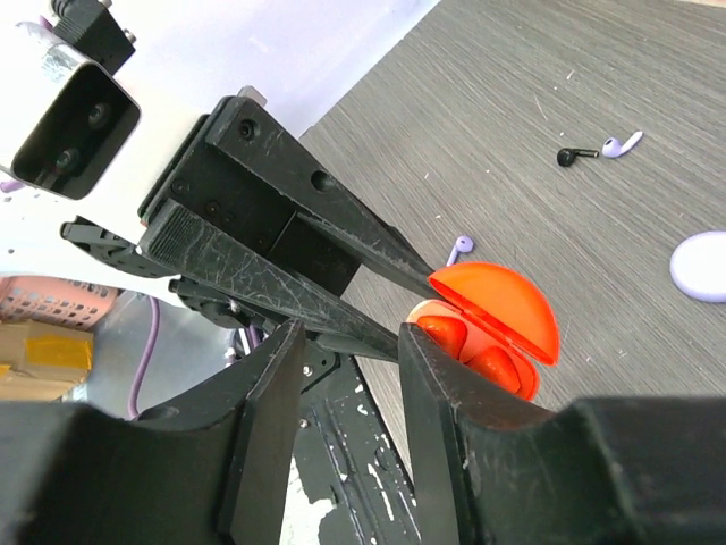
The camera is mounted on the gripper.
Q: How far from the camera would you say the spot at 114,256 is?
A: about 29.5 centimeters
Q: How far back from the lens is the spot at 376,198?
A: about 51.5 centimeters
Q: How far from the camera would you say the spot at 427,101 is?
A: about 52.4 centimeters
Q: With the spot at 512,383 as zero, what's the depth of the spot at 553,34?
A: about 31.8 centimeters
Q: Measured from the camera, is the spot at 197,56 farther than the spot at 616,118? Write 1 for yes and 0 for no.
A: 1
Q: If I drew a straight line from the spot at 114,256 to the spot at 512,383, how long would it be?
A: about 26.7 centimeters
